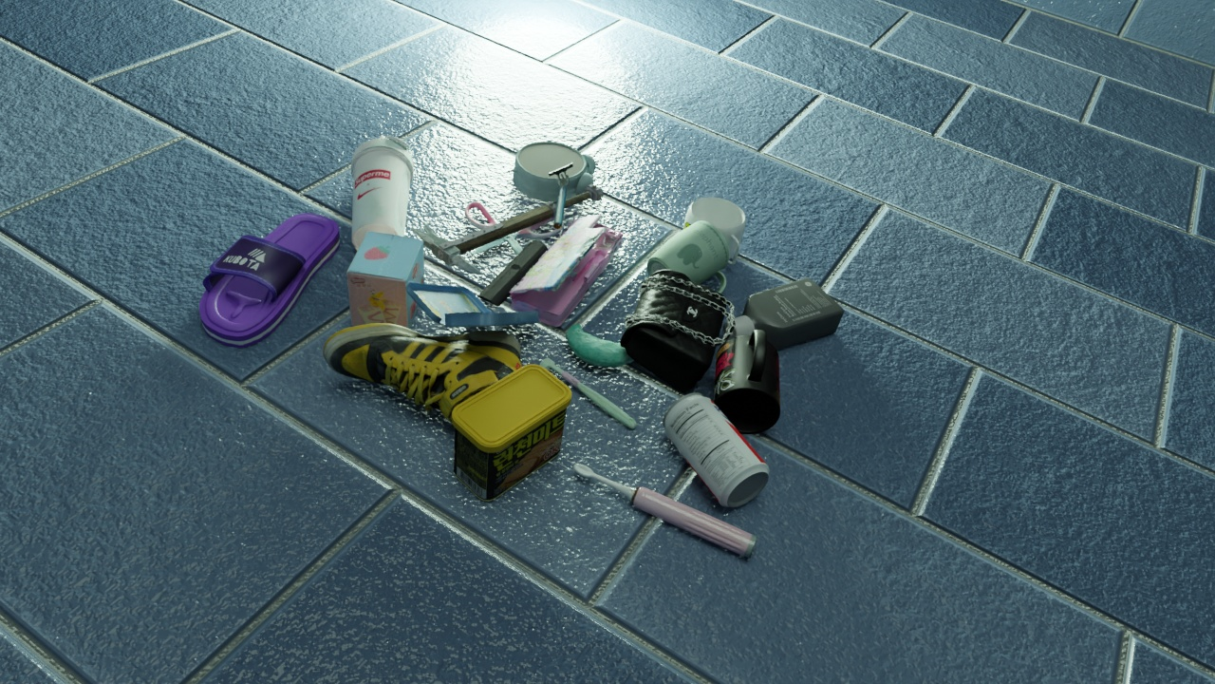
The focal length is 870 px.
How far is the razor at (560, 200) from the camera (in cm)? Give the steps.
Opposite edges: (566, 164), (556, 229)
Actual size parallel to the image plane: about 10.2 cm
Size in the image = sqrt((566 - 556)^2 + (229 - 164)^2) = 66 px
Distance = focal length * actual size / size in the image = 870 * 10.2 / 66 = 134.5 cm
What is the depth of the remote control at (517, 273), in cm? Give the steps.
Opposite edges: (543, 242), (487, 302)
Actual size parallel to the image plane: about 11.9 cm
Size in the image = sqrt((543 - 487)^2 + (302 - 242)^2) = 82 px
Distance = focal length * actual size / size in the image = 870 * 11.9 / 82 = 126.3 cm
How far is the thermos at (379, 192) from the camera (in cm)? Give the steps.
Opposite edges: (382, 136), (383, 233)
Actual size parallel to the image plane: about 14.5 cm
Size in the image = sqrt((383 - 382)^2 + (233 - 136)^2) = 97 px
Distance = focal length * actual size / size in the image = 870 * 14.5 / 97 = 130.1 cm
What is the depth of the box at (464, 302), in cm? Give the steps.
Opposite edges: (416, 303), (537, 313)
Actual size parallel to the image plane: about 15.2 cm
Size in the image = sqrt((537 - 416)^2 + (313 - 303)^2) = 121 px
Distance = focal length * actual size / size in the image = 870 * 15.2 / 121 = 109.3 cm
